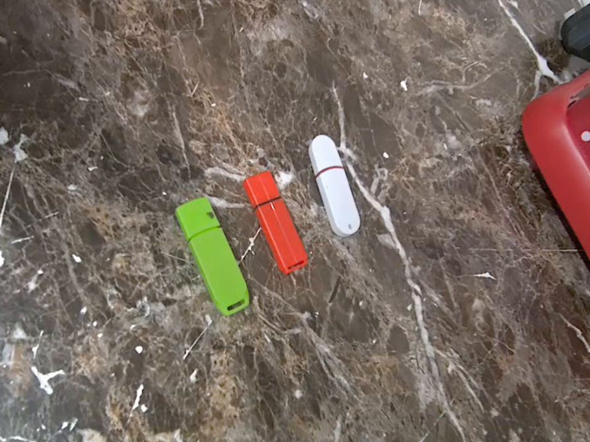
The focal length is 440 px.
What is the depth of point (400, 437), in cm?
24.8
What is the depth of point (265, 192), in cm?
24.6
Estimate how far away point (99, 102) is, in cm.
23.4
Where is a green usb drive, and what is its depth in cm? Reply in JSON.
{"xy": [195, 214], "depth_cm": 22.9}
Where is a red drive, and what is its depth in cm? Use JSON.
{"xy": [260, 185], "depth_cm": 24.7}
